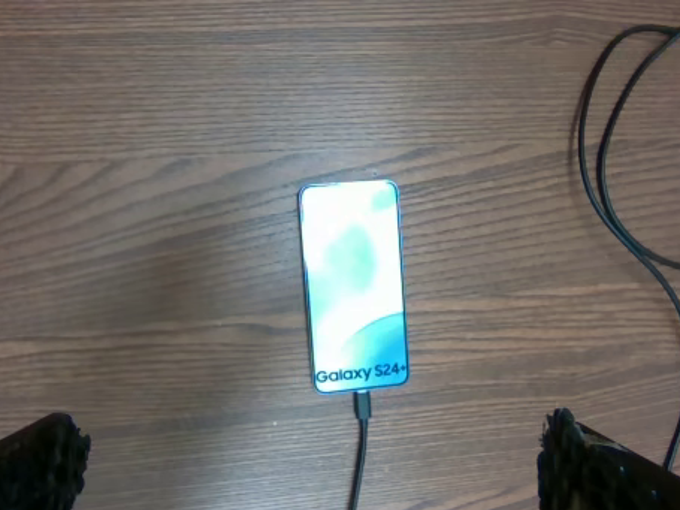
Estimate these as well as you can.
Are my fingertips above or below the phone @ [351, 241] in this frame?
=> The fingertips appear below the phone @ [351, 241] in the frame.
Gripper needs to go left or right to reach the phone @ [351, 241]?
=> Confirmed: right.
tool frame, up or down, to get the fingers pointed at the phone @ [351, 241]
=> Go down.
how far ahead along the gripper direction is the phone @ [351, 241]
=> Something like 0.268 meters.
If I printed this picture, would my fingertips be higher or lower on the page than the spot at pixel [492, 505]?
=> The fingertips are higher in the picture.
